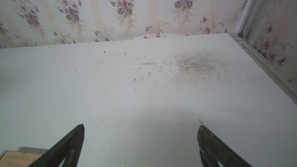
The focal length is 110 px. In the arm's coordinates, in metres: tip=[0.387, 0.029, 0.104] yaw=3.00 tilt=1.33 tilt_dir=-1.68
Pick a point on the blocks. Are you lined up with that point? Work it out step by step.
Blocks: pixel (19, 158)
Going straight down, the gripper lands at: (149, 166)
Offset right in the image ≈ -0.219 m
Offset up in the image ≈ 0.010 m
Image right, in the arm's axes = (cos(yaw), sin(yaw)) = (cos(3.00), sin(3.00)) = (-0.990, 0.141)
Image up, in the arm's axes = (-sin(yaw), cos(yaw)) = (-0.141, -0.990)
Move = offset right × image right + offset up × image up = -0.219 × (-0.990, 0.141) + 0.010 × (-0.141, -0.990) = (0.215, -0.041) m
New position = tip + move = (0.387, 0.029) + (0.215, -0.041) = (0.602, -0.012) m
Distance to move = √(0.215² + (-0.041)²) = 0.219 m
Lined up (within 0.02 m)? 0.219 ≥ 0.02, so no
